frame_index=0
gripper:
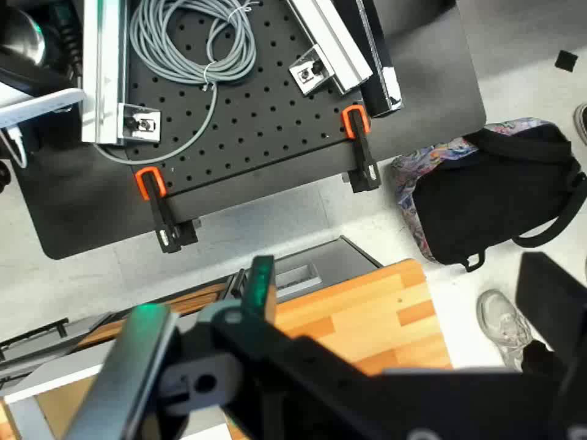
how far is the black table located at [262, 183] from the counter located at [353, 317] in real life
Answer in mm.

~300mm

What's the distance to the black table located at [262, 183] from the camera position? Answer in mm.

About 593mm from the camera.

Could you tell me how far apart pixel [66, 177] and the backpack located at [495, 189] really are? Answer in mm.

Straight line: 959mm.

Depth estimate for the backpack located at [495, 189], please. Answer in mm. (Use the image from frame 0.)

Somewhere near 1115mm.

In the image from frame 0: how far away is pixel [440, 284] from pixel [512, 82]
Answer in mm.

My estimate is 631mm.

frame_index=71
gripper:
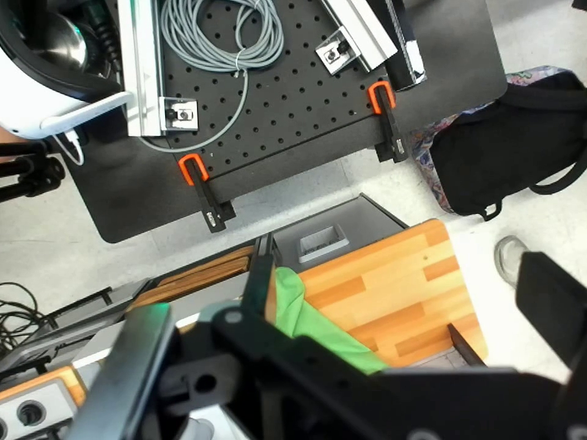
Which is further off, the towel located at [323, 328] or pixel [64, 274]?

Pixel [64, 274] lies farther out.

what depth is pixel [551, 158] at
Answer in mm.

Pixel [551, 158] sits about 1132mm away.

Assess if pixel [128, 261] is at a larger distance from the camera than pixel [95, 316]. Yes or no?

yes

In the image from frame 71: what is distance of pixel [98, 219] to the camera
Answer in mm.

I'd estimate 648mm.

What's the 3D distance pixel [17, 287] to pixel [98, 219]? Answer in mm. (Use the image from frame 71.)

That's roughly 976mm.

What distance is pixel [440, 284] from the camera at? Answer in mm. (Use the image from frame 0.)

The camera is 1323mm from pixel [440, 284].

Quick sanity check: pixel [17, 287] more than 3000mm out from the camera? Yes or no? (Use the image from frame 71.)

no

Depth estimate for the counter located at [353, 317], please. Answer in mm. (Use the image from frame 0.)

Close to 751mm.

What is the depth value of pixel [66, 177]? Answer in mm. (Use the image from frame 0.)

593mm or so.

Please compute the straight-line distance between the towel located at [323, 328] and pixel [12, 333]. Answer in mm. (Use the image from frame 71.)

roughly 1111mm

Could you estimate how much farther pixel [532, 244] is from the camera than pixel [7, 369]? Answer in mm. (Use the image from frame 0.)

That's about 161mm.

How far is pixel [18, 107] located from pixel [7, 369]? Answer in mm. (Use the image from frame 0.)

Looks like 781mm.

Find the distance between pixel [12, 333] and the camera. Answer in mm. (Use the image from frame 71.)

Roughly 1428mm from the viewpoint.

